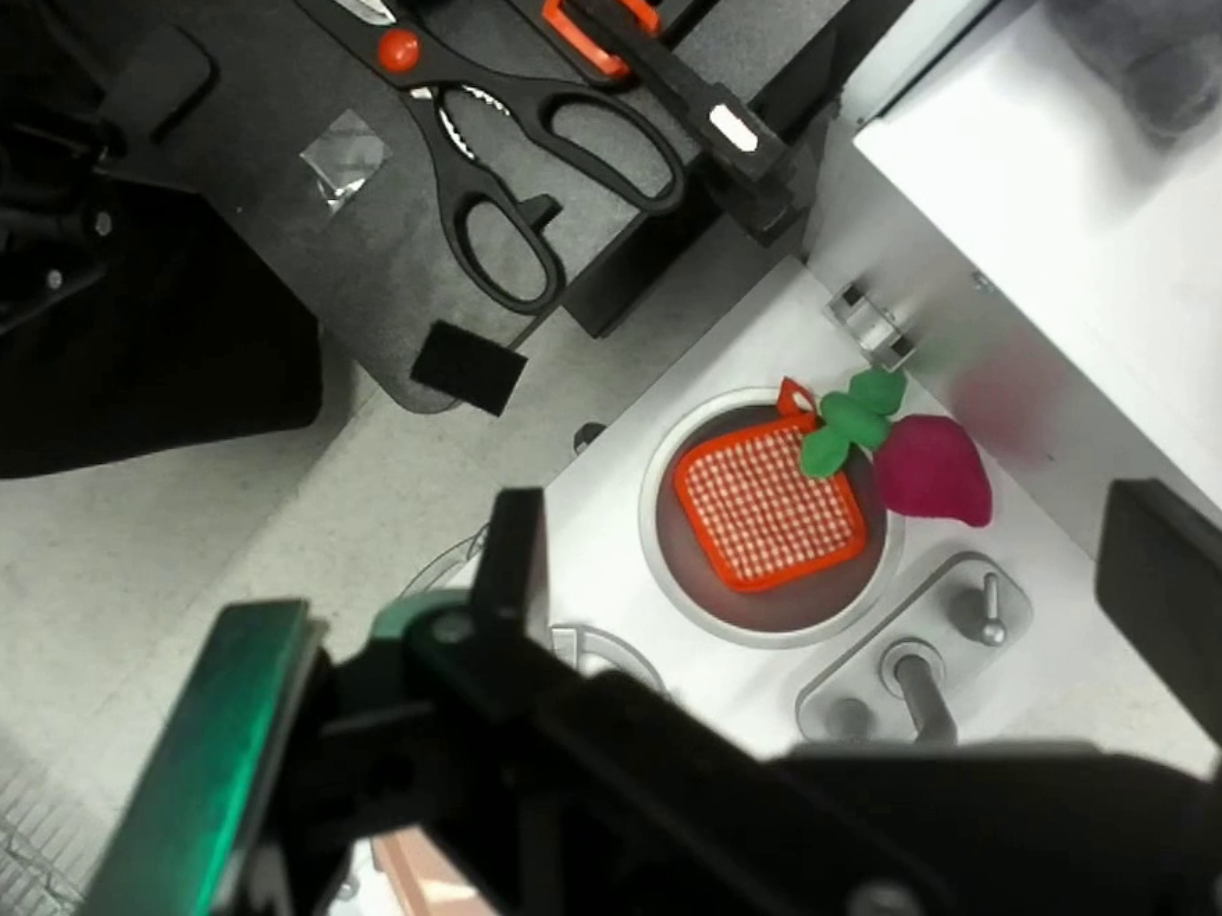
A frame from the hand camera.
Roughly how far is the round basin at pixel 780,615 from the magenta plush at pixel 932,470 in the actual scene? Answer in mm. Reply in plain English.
Measured point to point, the round basin at pixel 780,615 and the magenta plush at pixel 932,470 are 131 millimetres apart.
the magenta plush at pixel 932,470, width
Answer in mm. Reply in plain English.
Width-wise, the magenta plush at pixel 932,470 comes in at 65 millimetres.
